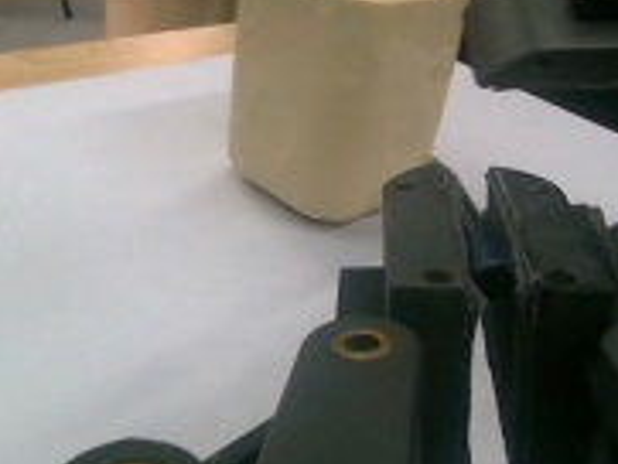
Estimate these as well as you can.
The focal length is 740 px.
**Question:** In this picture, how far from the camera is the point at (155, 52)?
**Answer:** 21.9 inches

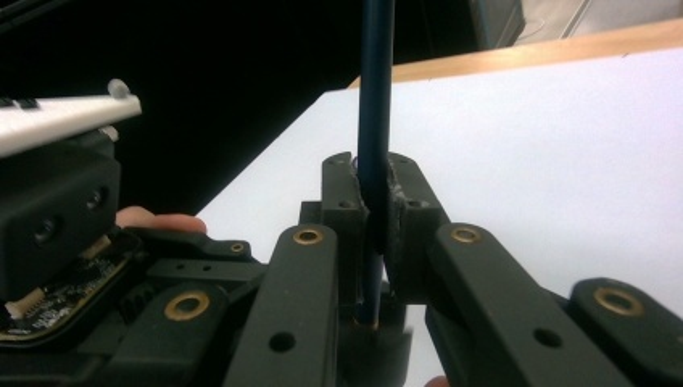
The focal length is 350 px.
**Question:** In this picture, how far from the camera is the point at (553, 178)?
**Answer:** 9.9 inches

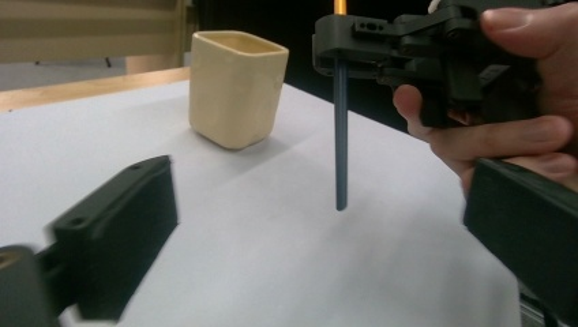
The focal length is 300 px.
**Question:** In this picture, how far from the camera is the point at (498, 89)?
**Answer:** 6.4 inches

